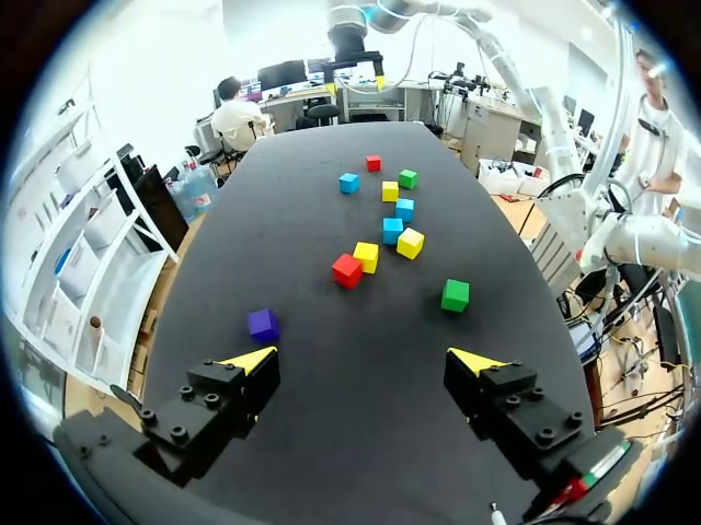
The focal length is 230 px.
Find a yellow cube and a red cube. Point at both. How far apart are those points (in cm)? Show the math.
Yellow cube: at (366, 252), depth ~ 32.2 cm
Red cube: at (346, 268), depth ~ 30.5 cm
Offset across the image ~ 3.5 cm
Depth offset = 32.2 - 30.5 = 1.7 cm
Straight-line distance = sqrt(offset across the image**2 + depth offset**2) = sqrt(3.5**2 + 1.7**2) = 3.9 cm
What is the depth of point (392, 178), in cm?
50.5
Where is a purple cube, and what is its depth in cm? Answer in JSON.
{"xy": [264, 330], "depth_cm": 25.1}
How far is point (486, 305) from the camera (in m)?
0.291
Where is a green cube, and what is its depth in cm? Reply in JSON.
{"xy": [456, 290], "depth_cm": 27.6}
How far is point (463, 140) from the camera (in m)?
1.956
